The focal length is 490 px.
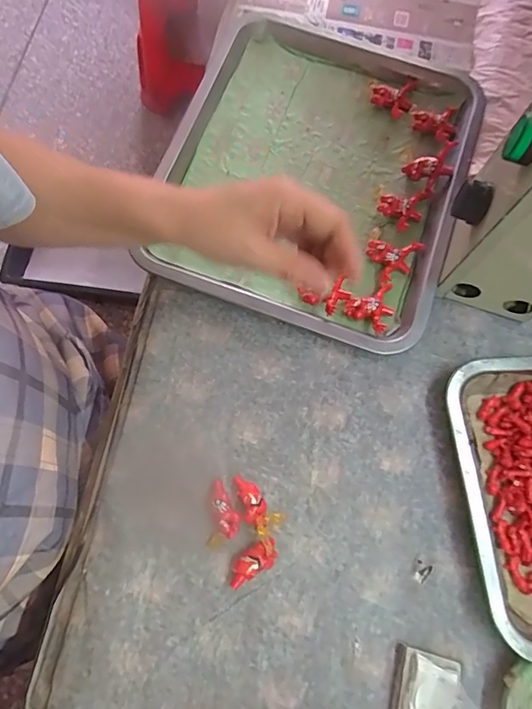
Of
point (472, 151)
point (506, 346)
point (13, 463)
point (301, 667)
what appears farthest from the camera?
point (472, 151)

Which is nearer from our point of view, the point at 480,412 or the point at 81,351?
the point at 480,412

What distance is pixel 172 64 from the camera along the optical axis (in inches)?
48.72

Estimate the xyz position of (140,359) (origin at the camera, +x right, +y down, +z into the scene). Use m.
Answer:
(-0.106, 0.004, 0.401)

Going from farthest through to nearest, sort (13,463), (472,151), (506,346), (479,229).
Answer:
(472,151) → (506,346) → (479,229) → (13,463)

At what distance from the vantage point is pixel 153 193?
0.309m

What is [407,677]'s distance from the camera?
339 mm

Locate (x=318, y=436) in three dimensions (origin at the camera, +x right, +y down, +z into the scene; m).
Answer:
(0.041, 0.066, 0.393)

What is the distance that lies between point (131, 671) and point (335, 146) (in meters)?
0.476

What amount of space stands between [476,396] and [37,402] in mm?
334

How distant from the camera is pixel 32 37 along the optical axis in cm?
144.2

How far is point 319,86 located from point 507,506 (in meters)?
0.422

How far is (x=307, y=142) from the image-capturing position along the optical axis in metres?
0.478

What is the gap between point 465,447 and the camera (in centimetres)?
38.0

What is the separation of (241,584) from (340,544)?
79 mm

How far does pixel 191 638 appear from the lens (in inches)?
13.40

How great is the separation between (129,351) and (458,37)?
0.476 metres

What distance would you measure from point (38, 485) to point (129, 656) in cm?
14.3

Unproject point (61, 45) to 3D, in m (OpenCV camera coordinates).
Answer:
(-0.626, -0.939, 1.431)

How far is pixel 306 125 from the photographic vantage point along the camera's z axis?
18.88 inches

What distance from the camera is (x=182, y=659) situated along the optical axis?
0.336 m

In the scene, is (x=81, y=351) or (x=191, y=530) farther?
(x=81, y=351)

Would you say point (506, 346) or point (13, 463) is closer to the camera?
point (13, 463)
